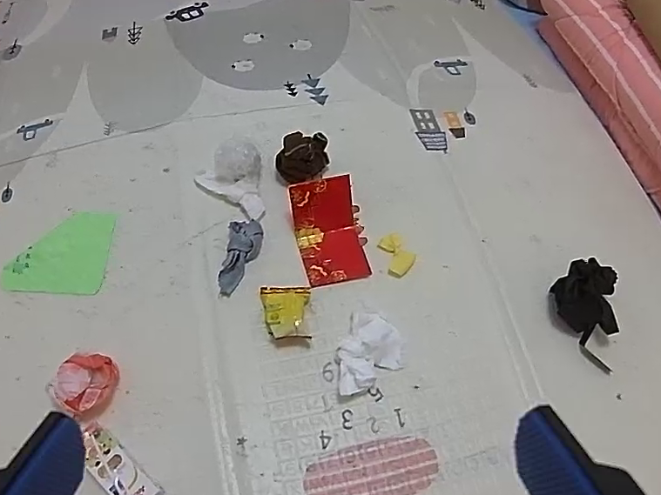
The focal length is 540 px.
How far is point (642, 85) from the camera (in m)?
0.779
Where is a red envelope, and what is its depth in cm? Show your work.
Pixel: (321, 207)
Endpoints: (316, 180), (340, 281)
Apparent size = √((340 - 316)² + (281 - 180)²) = 104 px
Actual size ≈ 14.4 cm
Distance = focal length × actual size / apparent size = 540 × 14.4 / 104 = 74.8 cm
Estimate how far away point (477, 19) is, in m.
1.099
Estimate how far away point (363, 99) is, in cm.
91.7
